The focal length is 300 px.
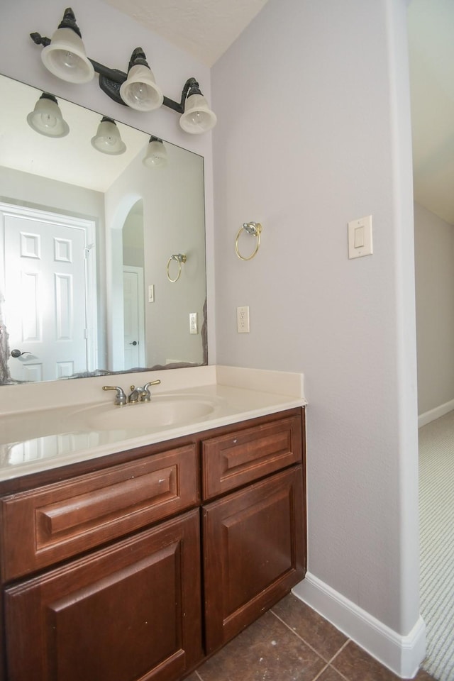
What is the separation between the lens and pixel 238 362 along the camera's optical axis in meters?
1.48

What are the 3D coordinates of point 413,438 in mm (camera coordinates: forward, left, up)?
(936, -579, -302)

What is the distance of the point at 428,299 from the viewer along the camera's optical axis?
3354 millimetres

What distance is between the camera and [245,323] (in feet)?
4.69

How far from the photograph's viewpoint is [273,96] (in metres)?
1.28

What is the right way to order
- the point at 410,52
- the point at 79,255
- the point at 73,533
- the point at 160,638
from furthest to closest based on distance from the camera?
the point at 410,52
the point at 79,255
the point at 160,638
the point at 73,533

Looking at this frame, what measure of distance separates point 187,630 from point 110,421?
64 cm

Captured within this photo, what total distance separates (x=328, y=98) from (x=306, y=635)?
1865 mm

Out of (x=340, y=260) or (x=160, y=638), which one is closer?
(x=160, y=638)

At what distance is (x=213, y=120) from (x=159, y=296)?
831 millimetres

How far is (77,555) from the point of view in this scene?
66cm

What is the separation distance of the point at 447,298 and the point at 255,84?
3566mm

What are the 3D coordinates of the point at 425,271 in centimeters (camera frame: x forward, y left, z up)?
(329, -216, 75)

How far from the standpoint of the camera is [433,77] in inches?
62.8

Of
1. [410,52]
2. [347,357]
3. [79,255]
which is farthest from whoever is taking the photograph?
[410,52]

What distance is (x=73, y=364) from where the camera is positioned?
1188 millimetres

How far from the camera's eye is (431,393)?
3.43 meters

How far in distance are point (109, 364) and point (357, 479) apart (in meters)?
1.03

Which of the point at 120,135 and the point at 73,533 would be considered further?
the point at 120,135

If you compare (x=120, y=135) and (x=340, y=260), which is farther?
(x=120, y=135)

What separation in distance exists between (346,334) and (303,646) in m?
1.03

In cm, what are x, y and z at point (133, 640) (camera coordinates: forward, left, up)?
(72, 22, -72)

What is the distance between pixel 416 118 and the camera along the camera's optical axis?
1.95 metres
